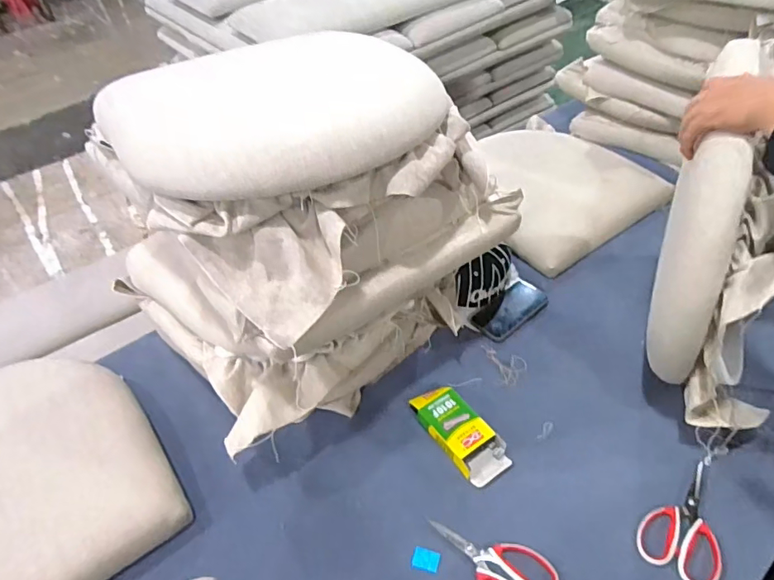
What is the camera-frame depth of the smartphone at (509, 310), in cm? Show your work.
Edge pixels: (482, 333), (538, 288)
Physical size across the line of sight ~ 14.8 cm
Size in pixels = sqrt((538 - 482)**2 + (333 - 288)**2) = 72 px
Focal length ~ 500 px
Distance from the camera = focal length * physical size / size in pixels = 500 * 14.8 / 72 = 102.8 cm
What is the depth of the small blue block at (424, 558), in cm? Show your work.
Edge pixels: (412, 556), (439, 563)
Physical size across the line of sight ~ 4.0 cm
Size in pixels = sqrt((439 - 412)**2 + (563 - 556)**2) = 28 px
Distance from the camera = focal length * physical size / size in pixels = 500 * 4.0 / 28 = 71.4 cm
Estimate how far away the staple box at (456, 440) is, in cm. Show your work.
Edge pixels: (428, 391), (498, 476)
Physical size across the line of sight ~ 18.2 cm
Size in pixels = sqrt((498 - 428)**2 + (476 - 391)**2) = 110 px
Distance from the camera = focal length * physical size / size in pixels = 500 * 18.2 / 110 = 82.7 cm
